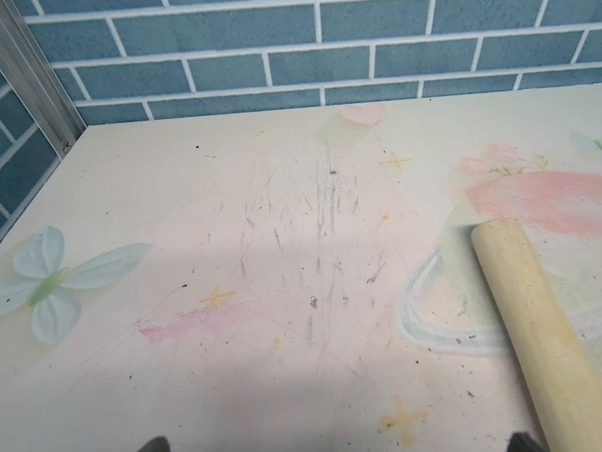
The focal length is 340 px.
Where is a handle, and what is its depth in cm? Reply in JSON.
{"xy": [585, 429], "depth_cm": 14.8}
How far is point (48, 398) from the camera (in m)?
0.183
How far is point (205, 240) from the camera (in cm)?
25.5
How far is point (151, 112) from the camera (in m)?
0.377
